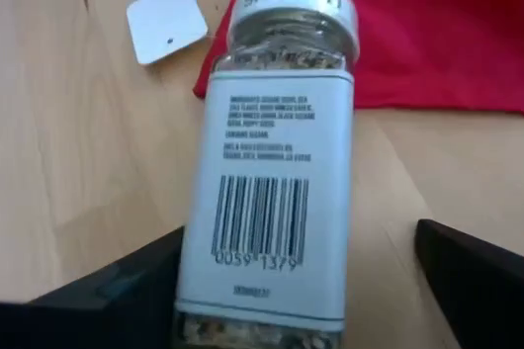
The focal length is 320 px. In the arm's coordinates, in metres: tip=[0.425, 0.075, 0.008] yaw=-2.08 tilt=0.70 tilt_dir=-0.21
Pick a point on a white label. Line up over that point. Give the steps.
White label: pixel (263, 188)
Where the gripper would land: (315, 233)
Error right in the image ≈ -0.007 m
Error up in the image ≈ 0.007 m
Image right, in the arm's axes = (cos(yaw), sin(yaw)) = (cos(-2.08), sin(-2.08)) = (-0.487, -0.873)
Image up, in the arm's axes = (-sin(yaw), cos(yaw)) = (0.873, -0.487)
Move = error right × image right + error up × image up = -0.007 × (-0.487, -0.873) + 0.007 × (0.873, -0.487) = (0.010, 0.003) m
Target = tip + move = (0.425, 0.075) + (0.010, 0.003) = (0.435, 0.078) m
Distance to move = √(0.010² + 0.003²) = 0.010 m
Lined up before moving (within 0.02 m)? 0.010 < 0.02, so yes
